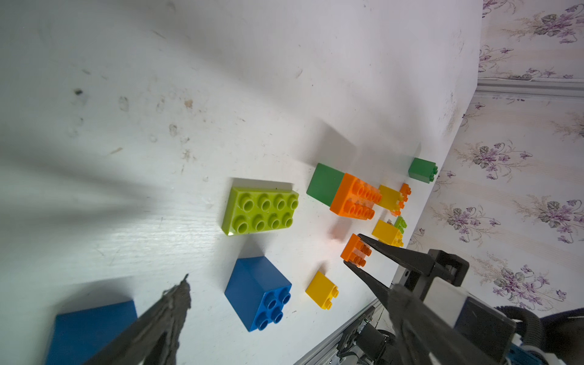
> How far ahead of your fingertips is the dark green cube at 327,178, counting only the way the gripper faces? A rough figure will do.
Around 0.11 m.
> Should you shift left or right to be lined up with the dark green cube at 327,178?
Right.
